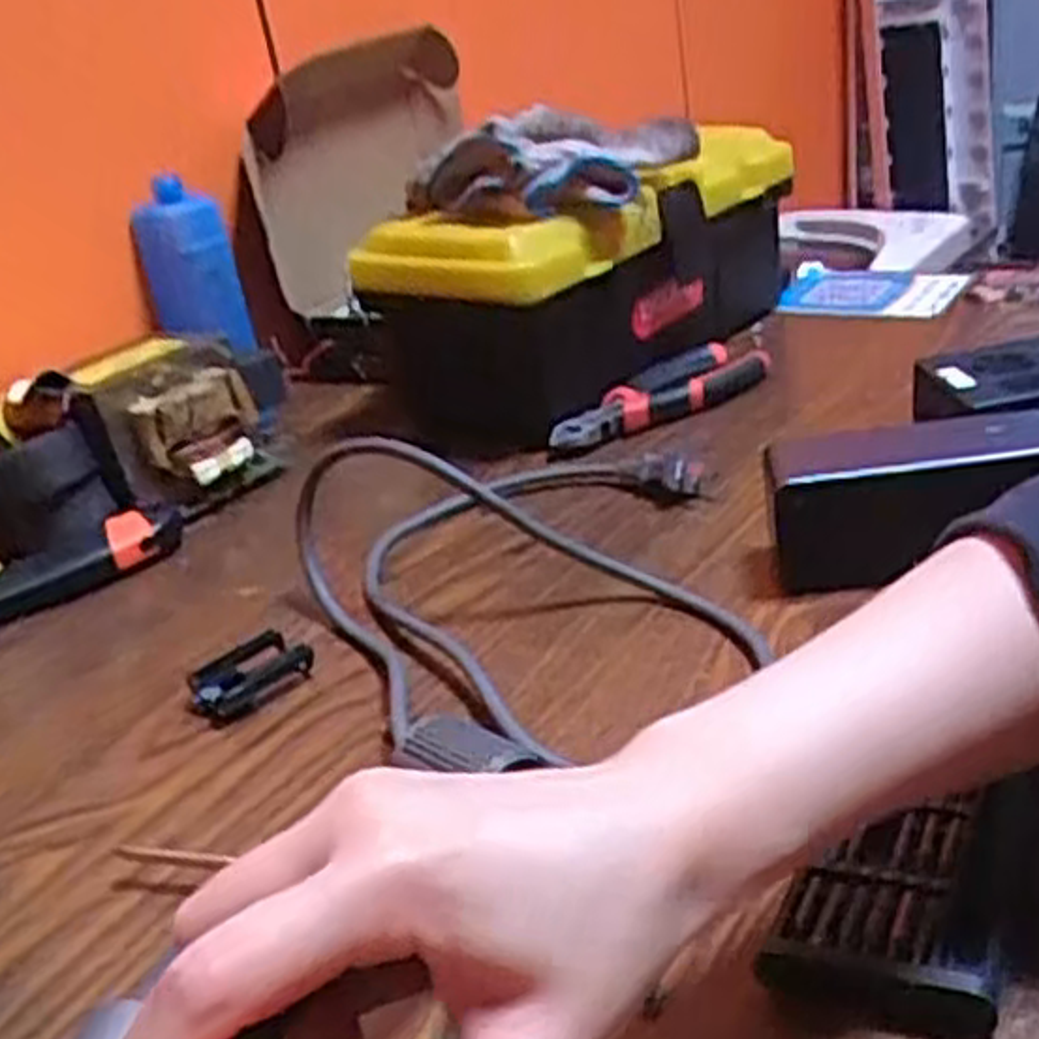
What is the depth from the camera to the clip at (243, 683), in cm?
52.3
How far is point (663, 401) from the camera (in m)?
0.741
